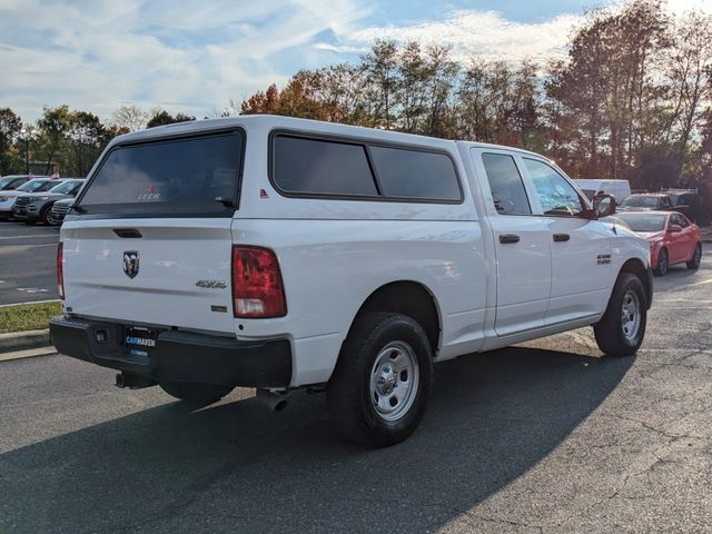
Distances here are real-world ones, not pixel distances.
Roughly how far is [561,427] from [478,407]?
708mm

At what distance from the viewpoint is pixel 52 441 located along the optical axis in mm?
4473

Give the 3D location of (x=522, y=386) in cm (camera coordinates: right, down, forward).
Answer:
(143, 103, 575)

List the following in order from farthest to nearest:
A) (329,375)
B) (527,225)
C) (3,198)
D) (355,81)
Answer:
(355,81)
(3,198)
(527,225)
(329,375)

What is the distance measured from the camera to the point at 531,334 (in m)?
5.56

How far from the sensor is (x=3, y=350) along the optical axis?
696cm

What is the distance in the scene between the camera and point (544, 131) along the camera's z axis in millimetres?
46562

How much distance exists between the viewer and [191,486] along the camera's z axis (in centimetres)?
371

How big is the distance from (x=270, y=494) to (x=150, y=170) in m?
2.18

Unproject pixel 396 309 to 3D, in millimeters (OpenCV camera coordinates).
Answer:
(277, 292, 4551)

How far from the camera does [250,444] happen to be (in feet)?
14.4

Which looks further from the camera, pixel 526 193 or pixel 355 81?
pixel 355 81

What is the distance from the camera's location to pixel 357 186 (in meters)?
4.26

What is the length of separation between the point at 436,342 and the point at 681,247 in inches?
483

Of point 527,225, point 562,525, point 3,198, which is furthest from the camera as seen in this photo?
point 3,198

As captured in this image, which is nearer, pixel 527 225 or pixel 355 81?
pixel 527 225

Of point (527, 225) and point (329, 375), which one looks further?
point (527, 225)

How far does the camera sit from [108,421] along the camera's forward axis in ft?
16.1

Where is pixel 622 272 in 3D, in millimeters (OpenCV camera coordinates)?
(2715, 51, 6809)

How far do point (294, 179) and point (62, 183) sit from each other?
2480cm

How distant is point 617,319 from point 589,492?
3.32m

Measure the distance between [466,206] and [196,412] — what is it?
257 cm

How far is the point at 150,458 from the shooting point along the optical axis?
13.6 ft
